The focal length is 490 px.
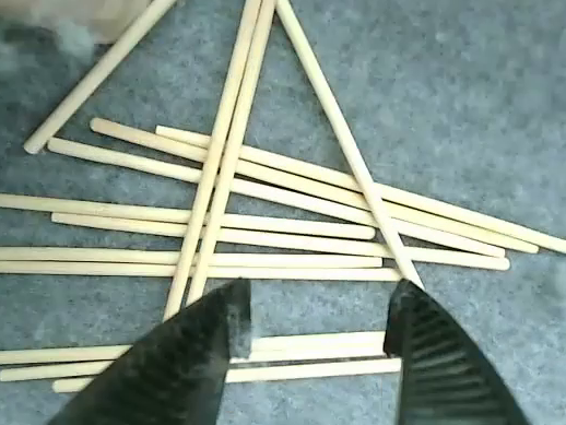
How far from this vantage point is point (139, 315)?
219 millimetres

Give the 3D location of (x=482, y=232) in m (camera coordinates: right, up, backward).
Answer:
(0.084, -0.008, -0.210)

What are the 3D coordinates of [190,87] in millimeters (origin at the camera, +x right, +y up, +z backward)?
(-37, 50, -195)

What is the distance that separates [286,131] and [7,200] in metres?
0.12

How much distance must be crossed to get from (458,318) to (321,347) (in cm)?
6.3

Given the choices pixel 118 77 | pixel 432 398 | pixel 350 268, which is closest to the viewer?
pixel 432 398

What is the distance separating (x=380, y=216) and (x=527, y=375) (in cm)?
10.8

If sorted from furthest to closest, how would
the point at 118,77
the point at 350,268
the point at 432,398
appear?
the point at 350,268 → the point at 118,77 → the point at 432,398

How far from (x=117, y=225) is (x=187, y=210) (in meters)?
0.03

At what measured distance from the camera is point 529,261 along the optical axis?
0.715 ft

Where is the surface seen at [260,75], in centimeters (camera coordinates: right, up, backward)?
(-0.9, 5.5, -19.5)

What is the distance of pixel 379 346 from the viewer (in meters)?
0.22

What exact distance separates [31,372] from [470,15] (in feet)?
0.79

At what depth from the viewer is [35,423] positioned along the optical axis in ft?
0.76

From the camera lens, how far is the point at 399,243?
0.21 metres

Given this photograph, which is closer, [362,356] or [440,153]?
[440,153]

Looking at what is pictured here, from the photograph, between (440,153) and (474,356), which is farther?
(440,153)

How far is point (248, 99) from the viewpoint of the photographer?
19.5 centimetres

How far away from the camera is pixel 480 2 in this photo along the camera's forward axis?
192 mm

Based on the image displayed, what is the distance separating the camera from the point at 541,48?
19.7 centimetres

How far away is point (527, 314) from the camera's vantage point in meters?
0.22

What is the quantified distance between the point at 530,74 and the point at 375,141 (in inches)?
2.65
